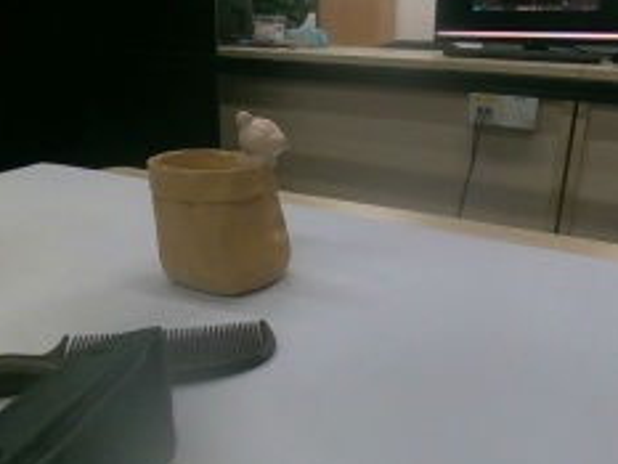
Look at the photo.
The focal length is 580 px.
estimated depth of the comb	28.8 centimetres
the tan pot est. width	7.5 centimetres
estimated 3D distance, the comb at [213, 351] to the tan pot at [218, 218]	9.0 centimetres
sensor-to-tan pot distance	33.7 centimetres
